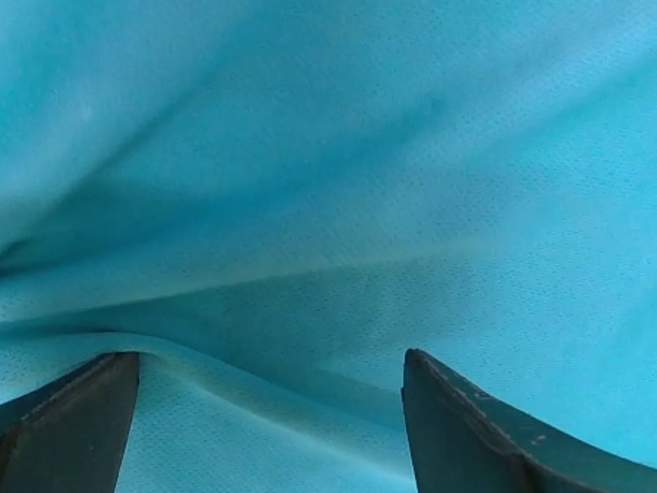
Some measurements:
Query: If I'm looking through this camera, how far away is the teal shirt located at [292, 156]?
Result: Around 14.0cm
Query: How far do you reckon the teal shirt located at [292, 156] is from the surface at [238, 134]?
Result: Around 1.4cm
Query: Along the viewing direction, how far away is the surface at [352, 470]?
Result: Around 17.8cm
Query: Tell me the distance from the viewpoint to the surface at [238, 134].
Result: Around 13.4cm
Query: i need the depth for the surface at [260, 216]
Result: Around 14.1cm
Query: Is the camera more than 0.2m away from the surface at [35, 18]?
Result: No
